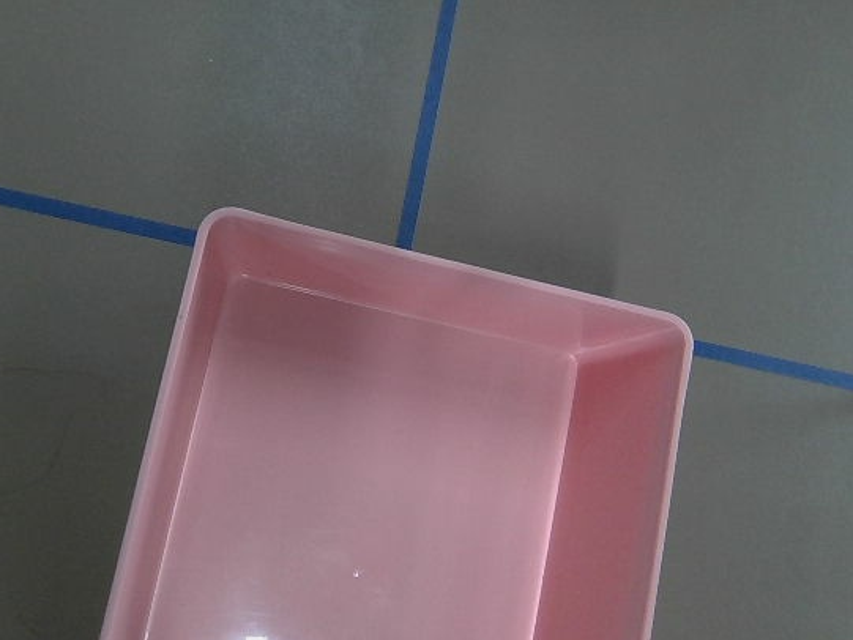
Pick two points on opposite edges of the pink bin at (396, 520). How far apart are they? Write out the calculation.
Actual size ≈ 24.6 cm
Edge pixels: (142, 465), (654, 587)
Size in the image = √((654 - 142)² + (587 - 465)²) = 526 px
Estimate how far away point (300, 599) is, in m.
0.416
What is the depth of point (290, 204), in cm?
44.0
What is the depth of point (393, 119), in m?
0.455
